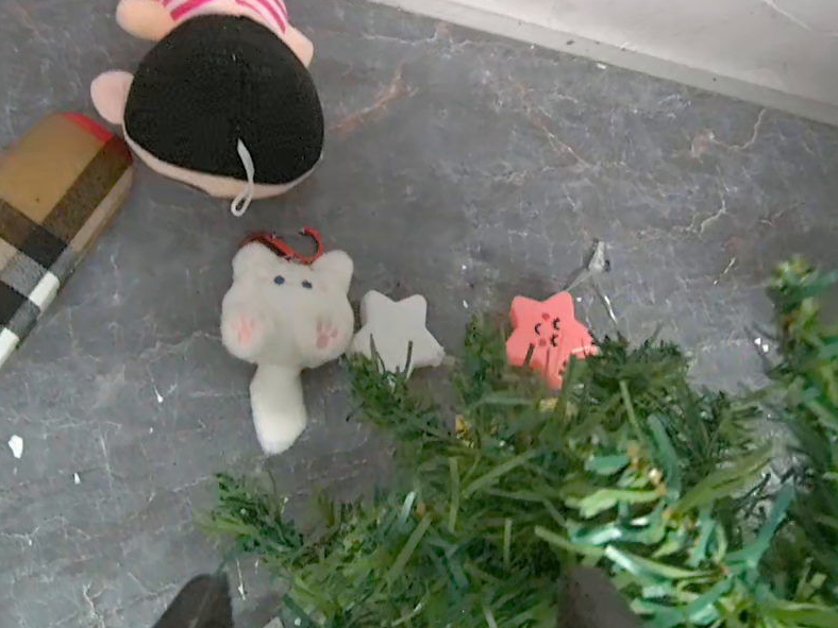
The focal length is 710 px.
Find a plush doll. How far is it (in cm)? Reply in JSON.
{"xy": [216, 108], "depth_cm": 38.4}
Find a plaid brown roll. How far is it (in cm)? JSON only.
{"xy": [3, 255], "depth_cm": 36.5}
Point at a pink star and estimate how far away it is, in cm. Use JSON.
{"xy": [549, 335], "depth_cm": 45.7}
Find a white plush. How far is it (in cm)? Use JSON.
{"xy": [286, 317], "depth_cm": 39.0}
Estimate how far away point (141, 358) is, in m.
0.399
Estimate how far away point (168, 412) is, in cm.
39.2
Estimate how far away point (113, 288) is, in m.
0.410
